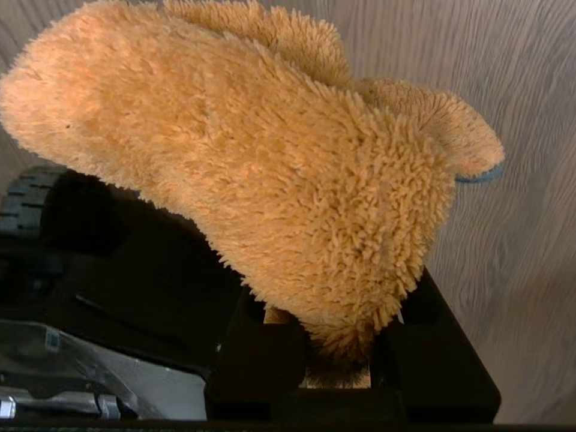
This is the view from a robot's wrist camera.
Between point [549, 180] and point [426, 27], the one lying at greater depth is point [549, 180].
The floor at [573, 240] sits 504 millimetres from the camera.
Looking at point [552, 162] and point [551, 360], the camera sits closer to point [552, 162].
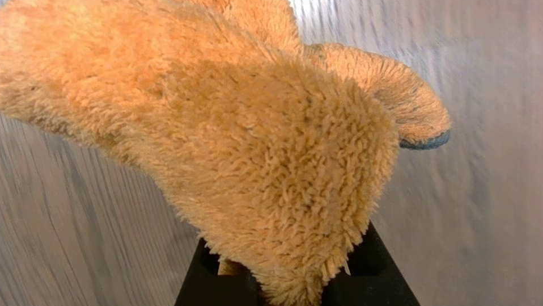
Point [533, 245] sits 397 millimetres from the camera.
